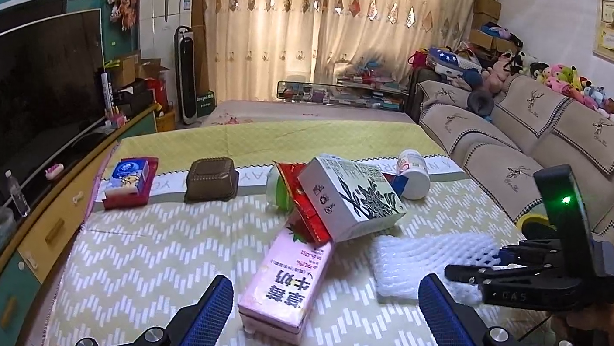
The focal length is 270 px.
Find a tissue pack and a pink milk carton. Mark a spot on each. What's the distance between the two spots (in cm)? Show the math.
Tissue pack: at (128, 180), depth ≈ 28.8 cm
Pink milk carton: at (285, 289), depth ≈ 19.4 cm
Difference across the image ≈ 25.1 cm
Depth difference = 28.8 - 19.4 = 9.4 cm
Total distance = √(difference across the image² + depth difference²) = √(25.1² + 9.4²) = 26.8 cm
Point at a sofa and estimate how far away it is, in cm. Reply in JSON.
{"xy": [521, 140], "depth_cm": 152.9}
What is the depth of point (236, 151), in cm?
40.6
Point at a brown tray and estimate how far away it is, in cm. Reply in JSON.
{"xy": [211, 180], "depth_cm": 30.7}
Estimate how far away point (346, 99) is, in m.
2.41
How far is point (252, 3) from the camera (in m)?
2.02
